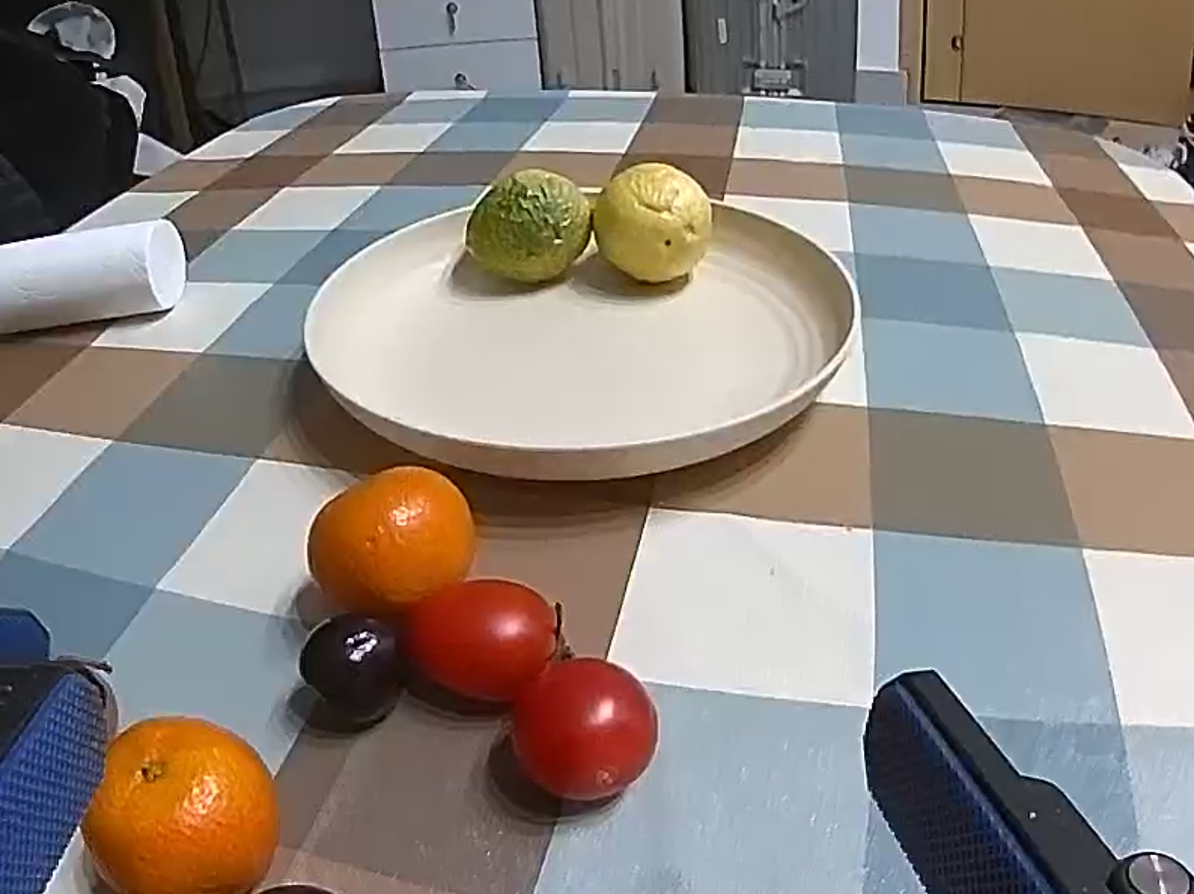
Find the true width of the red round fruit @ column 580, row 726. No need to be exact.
Maybe 3 cm.
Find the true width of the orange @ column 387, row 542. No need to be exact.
Maybe 4 cm.
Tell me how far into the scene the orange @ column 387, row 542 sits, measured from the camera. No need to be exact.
22 cm.
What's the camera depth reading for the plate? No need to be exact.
Depth: 33 cm.
